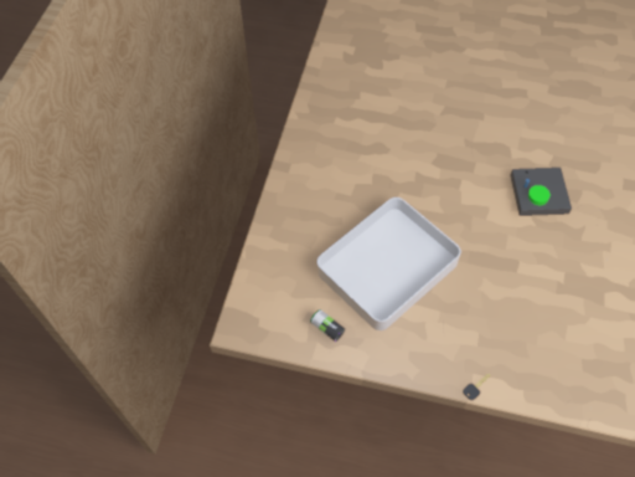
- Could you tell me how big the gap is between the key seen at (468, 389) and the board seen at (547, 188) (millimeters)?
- approximately 291 mm
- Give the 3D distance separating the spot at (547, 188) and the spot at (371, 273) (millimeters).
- approximately 340 mm
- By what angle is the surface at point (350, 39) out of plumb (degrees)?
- approximately 90 deg
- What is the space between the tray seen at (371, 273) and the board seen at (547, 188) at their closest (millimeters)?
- approximately 139 mm
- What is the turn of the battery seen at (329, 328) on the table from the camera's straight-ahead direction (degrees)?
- approximately 49 deg
